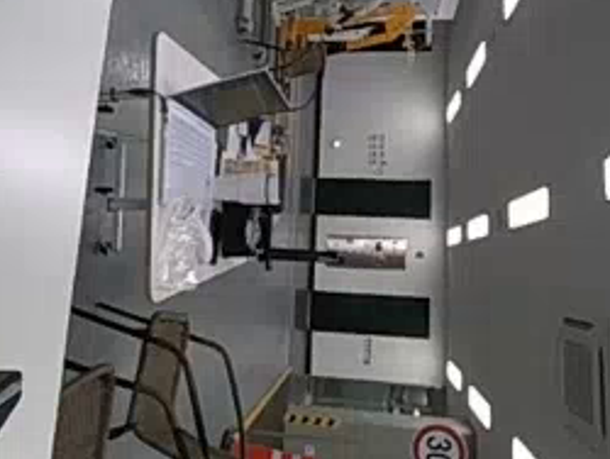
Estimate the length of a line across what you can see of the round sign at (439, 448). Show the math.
True size: about 43.2 cm
Opposite edges: (413, 448), (467, 448)
Apparent size = 467 - 413 = 54 px
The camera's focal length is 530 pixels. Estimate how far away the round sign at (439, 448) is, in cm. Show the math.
Depth = focal length * true size / apparent size = 530 * 43.2 / 54 = 424.0 cm
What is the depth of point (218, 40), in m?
4.03
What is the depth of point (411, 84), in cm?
1030.1
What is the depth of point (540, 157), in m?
4.90
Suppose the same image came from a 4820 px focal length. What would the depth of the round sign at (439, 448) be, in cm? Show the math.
Depth = focal length * true size / apparent size = 4820 * 43.2 / 54 = 3856.0 cm
